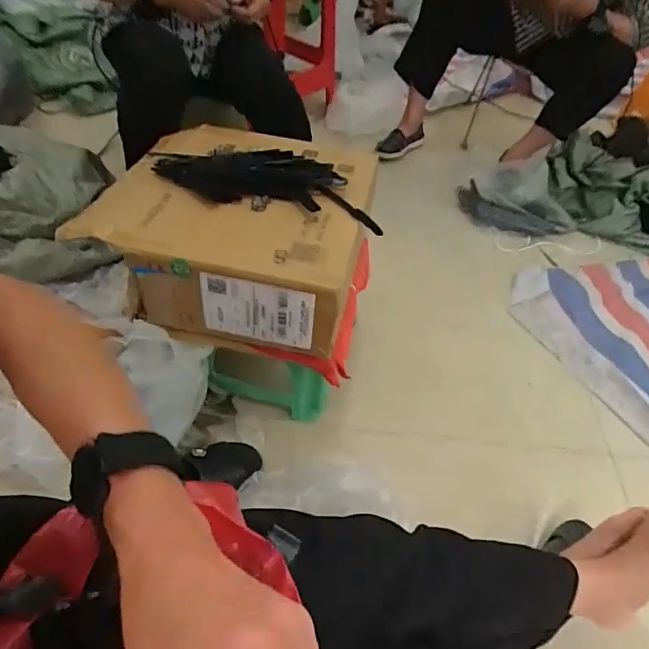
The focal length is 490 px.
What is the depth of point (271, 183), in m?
0.733
